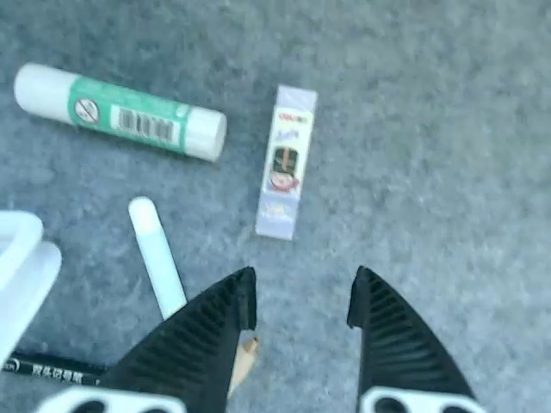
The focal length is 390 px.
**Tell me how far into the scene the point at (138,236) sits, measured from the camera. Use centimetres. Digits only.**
17.5

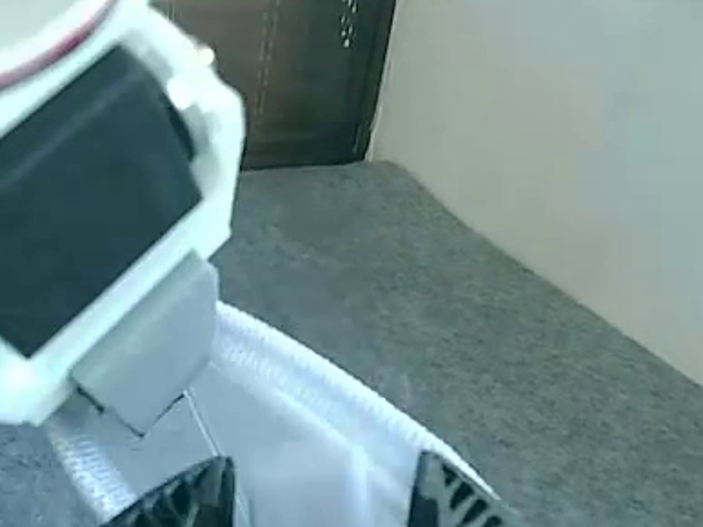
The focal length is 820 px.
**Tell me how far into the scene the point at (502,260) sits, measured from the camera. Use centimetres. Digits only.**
62.8

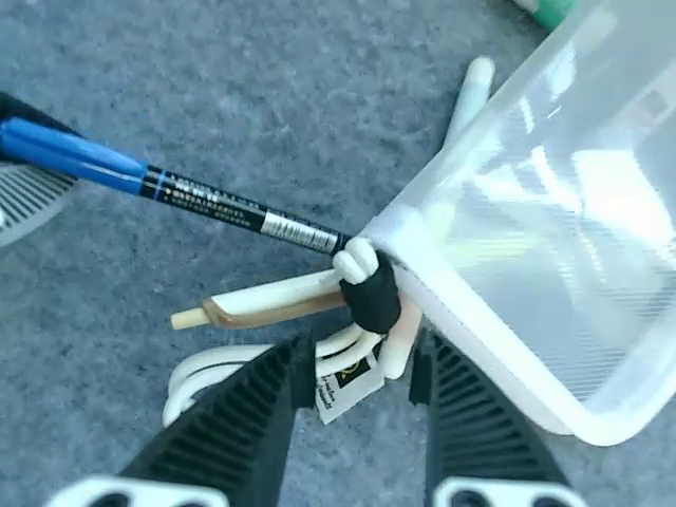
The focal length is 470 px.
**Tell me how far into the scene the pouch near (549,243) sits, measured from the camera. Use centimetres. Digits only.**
19.9

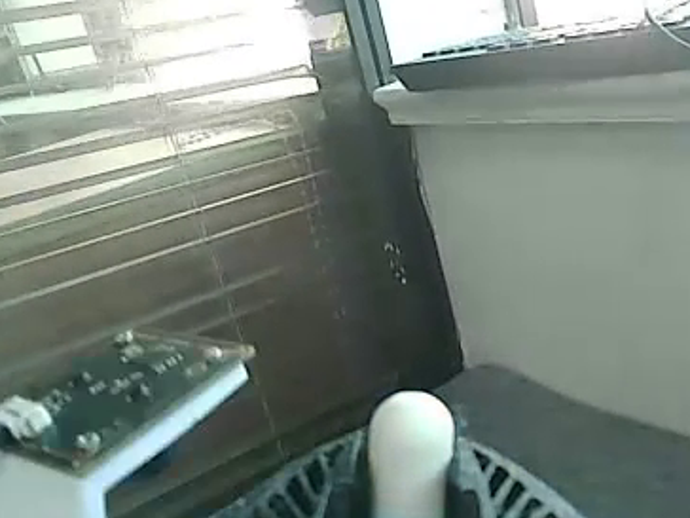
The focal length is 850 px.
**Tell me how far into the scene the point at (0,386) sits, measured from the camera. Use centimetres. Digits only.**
67.4

